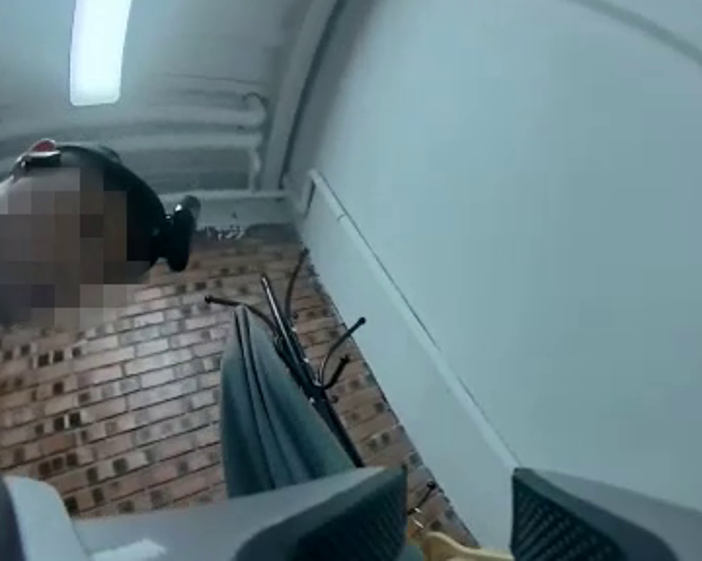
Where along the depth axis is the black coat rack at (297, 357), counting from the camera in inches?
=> About 28.3 in
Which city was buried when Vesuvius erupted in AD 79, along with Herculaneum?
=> Pompeii was buried along with Herculaneum.
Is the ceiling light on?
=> Yes, it's on.
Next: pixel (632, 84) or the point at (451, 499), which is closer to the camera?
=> Pixel (632, 84)
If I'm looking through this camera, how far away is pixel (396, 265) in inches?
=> About 39.5 in
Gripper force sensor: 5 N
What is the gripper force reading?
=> 5 N
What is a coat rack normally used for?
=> Hanging up coats and other clothes.
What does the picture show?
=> A tilted view past two gripper fingers shows a room with a brick wall, a coat rack with a garment hanging on it, and a person wearing something dark on their head.
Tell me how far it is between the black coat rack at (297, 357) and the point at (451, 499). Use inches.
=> About 30.5 in
